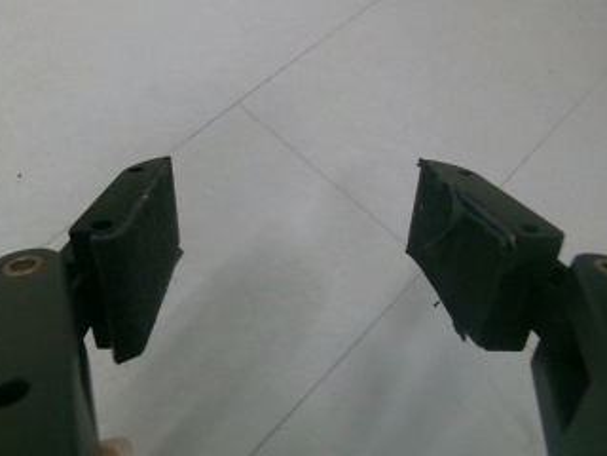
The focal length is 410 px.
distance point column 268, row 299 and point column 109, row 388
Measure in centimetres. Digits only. 5.3
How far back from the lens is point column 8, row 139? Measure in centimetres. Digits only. 14.7
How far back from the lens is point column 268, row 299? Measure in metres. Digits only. 0.128
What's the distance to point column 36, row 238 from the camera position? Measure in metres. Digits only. 0.132
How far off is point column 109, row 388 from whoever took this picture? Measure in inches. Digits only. 4.5
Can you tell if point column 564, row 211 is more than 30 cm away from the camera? no
